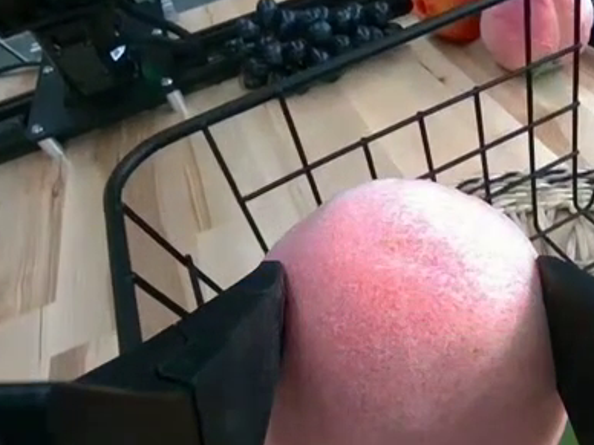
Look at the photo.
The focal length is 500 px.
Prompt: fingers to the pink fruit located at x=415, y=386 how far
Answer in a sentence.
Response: Measured at the fingertips, my distance to the pink fruit located at x=415, y=386 is 1.1 inches.

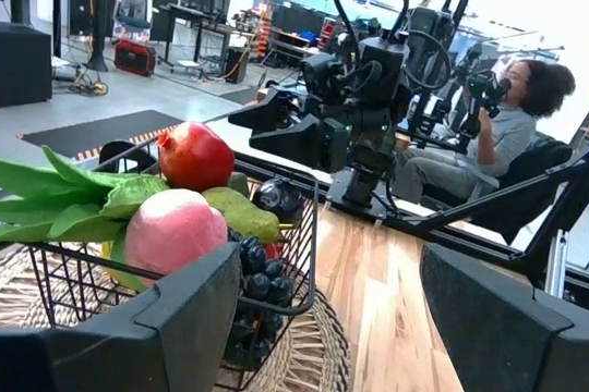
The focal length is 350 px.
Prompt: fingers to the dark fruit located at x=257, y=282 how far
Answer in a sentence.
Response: Measured at the fingertips, my distance to the dark fruit located at x=257, y=282 is 6.8 inches.

